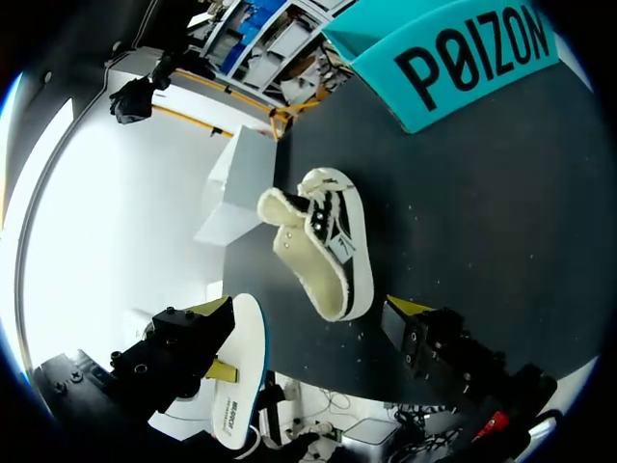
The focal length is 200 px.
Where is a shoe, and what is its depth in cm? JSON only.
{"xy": [323, 232], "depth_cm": 25.4}
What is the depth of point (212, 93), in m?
1.639
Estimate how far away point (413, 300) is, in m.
0.217
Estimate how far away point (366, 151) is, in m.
0.332
